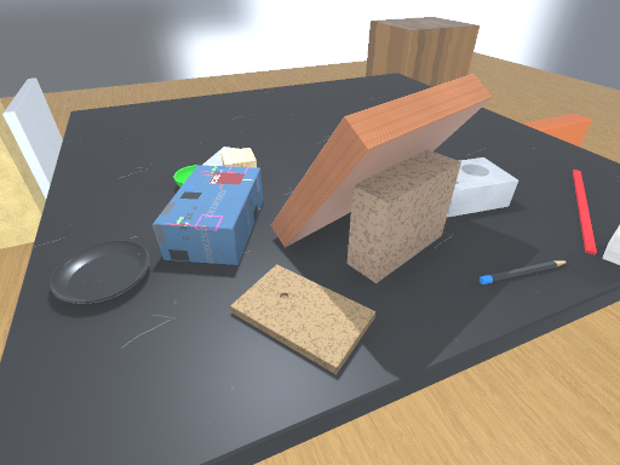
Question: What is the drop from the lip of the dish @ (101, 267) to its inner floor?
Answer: 1.0 centimetres

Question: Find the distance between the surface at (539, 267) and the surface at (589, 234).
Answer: 10.5 centimetres

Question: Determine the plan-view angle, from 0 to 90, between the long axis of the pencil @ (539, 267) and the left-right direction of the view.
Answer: 16°

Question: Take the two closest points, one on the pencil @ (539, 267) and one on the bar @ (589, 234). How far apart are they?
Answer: 3.5 centimetres

